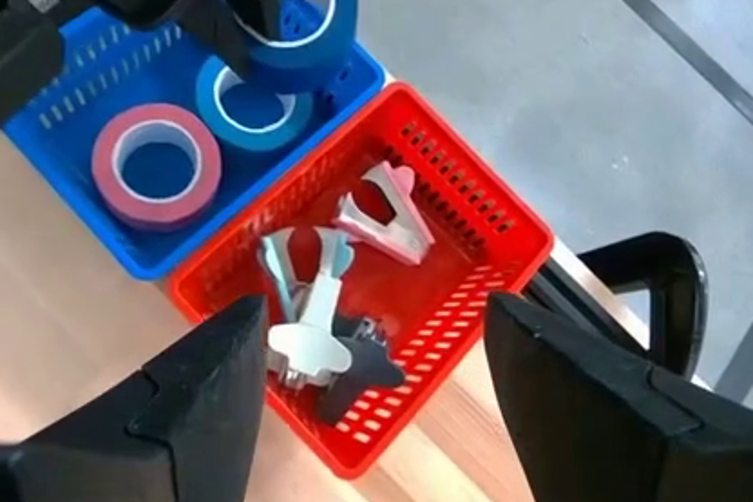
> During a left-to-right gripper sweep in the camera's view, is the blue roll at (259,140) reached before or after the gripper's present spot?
before
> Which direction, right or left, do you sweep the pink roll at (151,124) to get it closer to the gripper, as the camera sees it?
right
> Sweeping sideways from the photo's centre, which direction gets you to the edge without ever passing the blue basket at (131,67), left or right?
right
